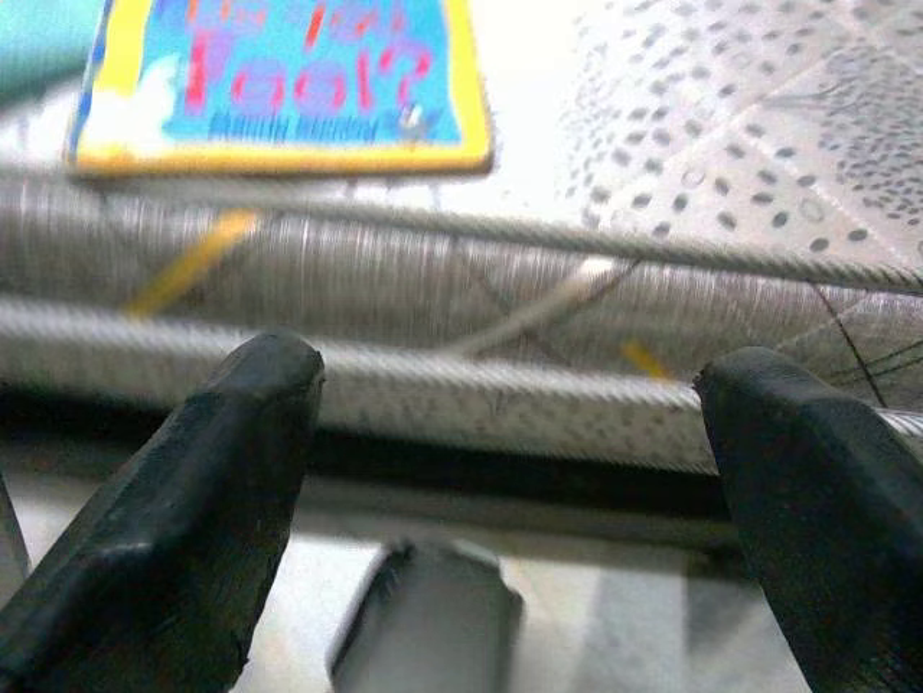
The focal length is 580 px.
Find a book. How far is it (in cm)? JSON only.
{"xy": [274, 85], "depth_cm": 26.1}
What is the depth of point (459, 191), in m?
0.251
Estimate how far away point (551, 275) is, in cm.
24.2
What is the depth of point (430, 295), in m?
0.251
